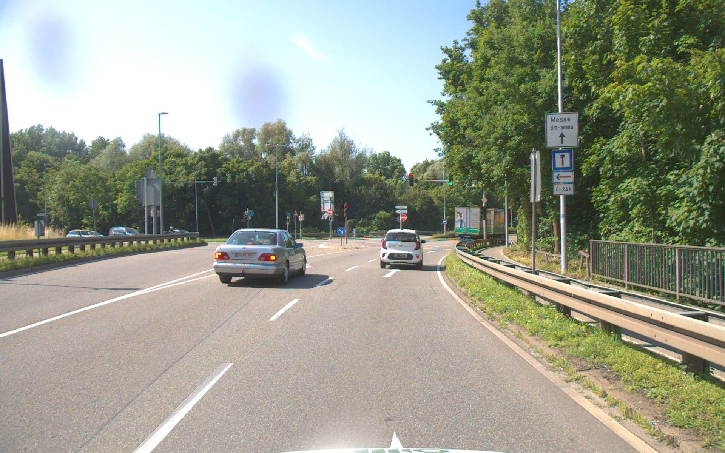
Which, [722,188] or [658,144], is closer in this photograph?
[722,188]

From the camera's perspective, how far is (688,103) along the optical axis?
38.9 feet

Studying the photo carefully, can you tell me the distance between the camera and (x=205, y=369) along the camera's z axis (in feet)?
22.0

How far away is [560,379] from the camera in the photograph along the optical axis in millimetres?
6500

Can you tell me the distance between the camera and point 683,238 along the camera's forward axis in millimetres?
12865

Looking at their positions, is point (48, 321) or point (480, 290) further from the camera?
point (480, 290)

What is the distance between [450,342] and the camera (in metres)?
8.58

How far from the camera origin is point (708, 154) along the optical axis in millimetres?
11102

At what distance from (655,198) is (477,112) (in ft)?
31.0

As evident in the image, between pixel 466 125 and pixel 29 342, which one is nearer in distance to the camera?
pixel 29 342

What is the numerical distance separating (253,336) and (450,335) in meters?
2.91

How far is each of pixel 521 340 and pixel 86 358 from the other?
5.74 m

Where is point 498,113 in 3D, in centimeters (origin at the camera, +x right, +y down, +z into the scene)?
(497, -399, 2333)

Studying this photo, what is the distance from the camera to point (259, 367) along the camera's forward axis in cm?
678

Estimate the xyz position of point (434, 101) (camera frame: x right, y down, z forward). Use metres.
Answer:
(3.83, -6.71, 35.47)

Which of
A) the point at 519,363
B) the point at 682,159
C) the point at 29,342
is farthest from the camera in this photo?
the point at 682,159

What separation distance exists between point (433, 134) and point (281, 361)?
27.1m

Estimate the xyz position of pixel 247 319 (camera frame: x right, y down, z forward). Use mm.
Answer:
(-2035, 1561, 10284)

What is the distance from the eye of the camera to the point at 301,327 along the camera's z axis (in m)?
9.64

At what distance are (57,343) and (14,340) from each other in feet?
2.18

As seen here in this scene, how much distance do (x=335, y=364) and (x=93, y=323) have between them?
4901mm

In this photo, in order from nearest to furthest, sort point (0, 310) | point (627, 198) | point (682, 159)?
point (0, 310), point (682, 159), point (627, 198)

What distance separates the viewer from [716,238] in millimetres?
12322
